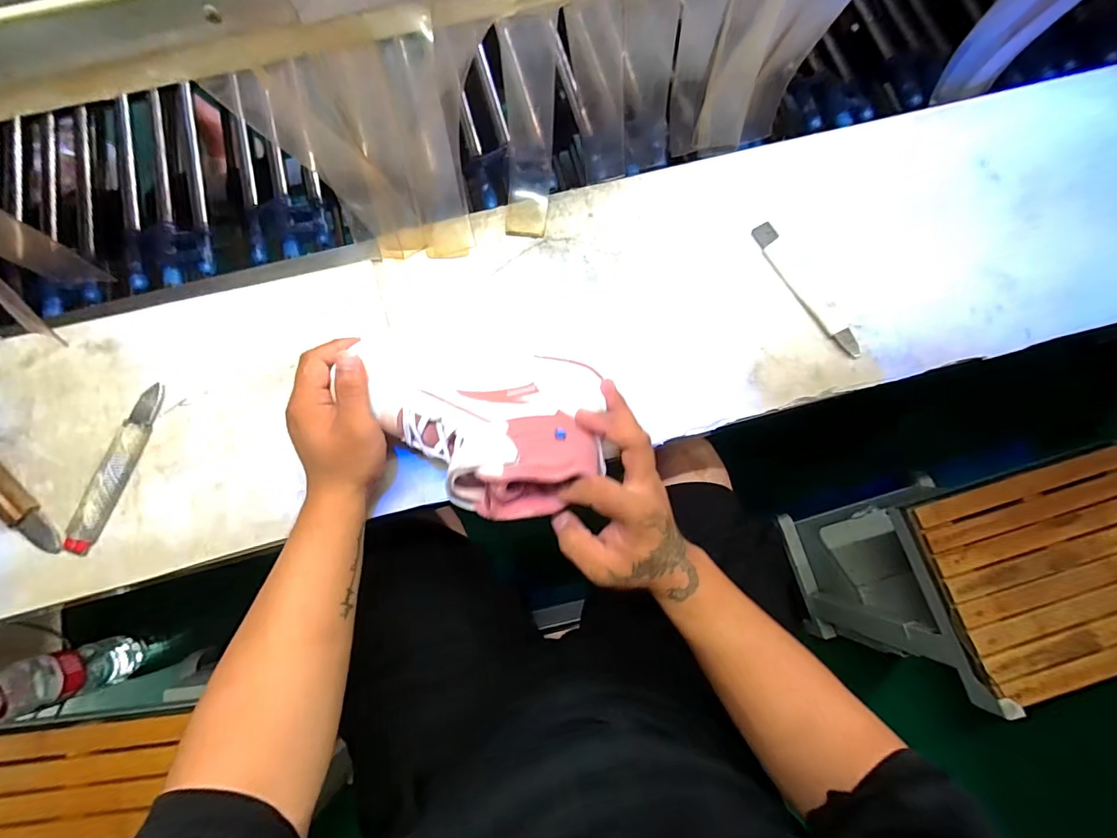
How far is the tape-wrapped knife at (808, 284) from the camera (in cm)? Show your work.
Edge pixels: (756, 226), (862, 353)
Actual span across the view ≈ 16.9 cm
Apparent span = √((862 - 756)² + (353 - 226)²) = 165 px
Focal length ≈ 470 px
Depth = focal length · actual span / apparent span = 470 · 16.9 / 165 = 48.1 cm
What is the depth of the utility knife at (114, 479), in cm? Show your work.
Edge pixels: (161, 383), (72, 554)
Actual span across the view ≈ 18.4 cm
Apparent span = √((161 - 72)² + (554 - 383)²) = 193 px
Depth = focal length · actual span / apparent span = 470 · 18.4 / 193 = 44.8 cm
